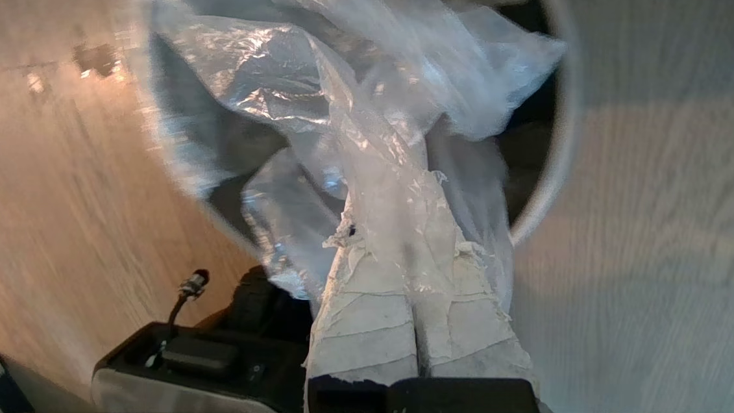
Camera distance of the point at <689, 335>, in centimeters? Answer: around 50.8 centimeters
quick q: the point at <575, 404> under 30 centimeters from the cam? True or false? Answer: false
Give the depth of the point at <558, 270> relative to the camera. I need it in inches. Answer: around 20.5 inches
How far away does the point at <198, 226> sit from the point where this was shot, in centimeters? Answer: around 69.1 centimeters
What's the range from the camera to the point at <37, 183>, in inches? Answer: around 30.6 inches
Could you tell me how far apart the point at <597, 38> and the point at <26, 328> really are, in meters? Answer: around 1.400 meters
